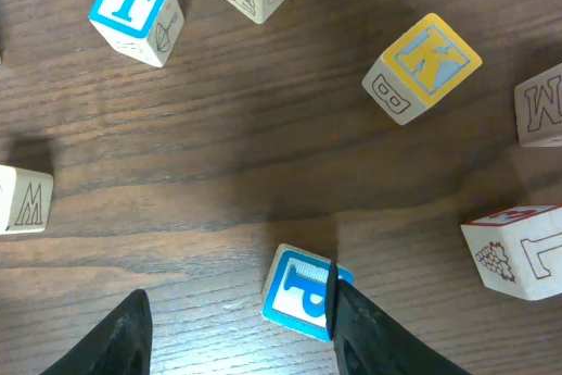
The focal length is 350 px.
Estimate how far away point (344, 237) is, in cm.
17.0
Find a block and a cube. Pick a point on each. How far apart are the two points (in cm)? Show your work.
Block: at (426, 63), depth ~ 14.3 cm
Cube: at (0, 197), depth ~ 15.4 cm
Gap in the image plane ~ 19.0 cm
Depth gap = 15.4 - 14.3 = 1.1 cm
Straight-line distance = sqrt(gap in the image plane**2 + depth gap**2) = sqrt(19.0**2 + 1.1**2) = 19.0 cm
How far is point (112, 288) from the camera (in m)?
0.18
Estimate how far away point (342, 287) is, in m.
0.09
